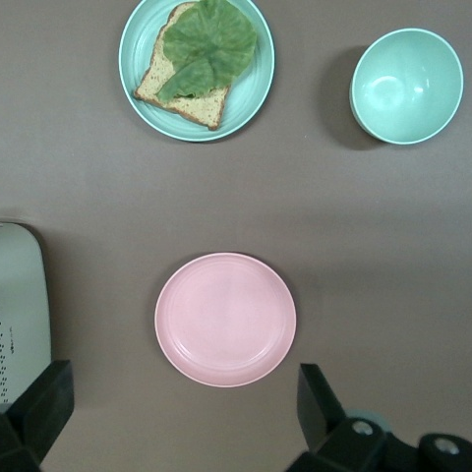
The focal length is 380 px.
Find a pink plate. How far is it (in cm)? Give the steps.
Location: (225, 322)
Edges: (155, 320), (295, 320)
Size in the image = 295 - 155 = 140 px
True size ~ 20.1 cm
Depth = focal length * true size / size in the image = 380 * 20.1 / 140 = 54.6 cm
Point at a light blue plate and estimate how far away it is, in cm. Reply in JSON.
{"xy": [250, 88], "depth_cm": 49.8}
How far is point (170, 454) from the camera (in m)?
0.59
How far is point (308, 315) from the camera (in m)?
0.56
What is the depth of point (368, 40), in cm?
50.0
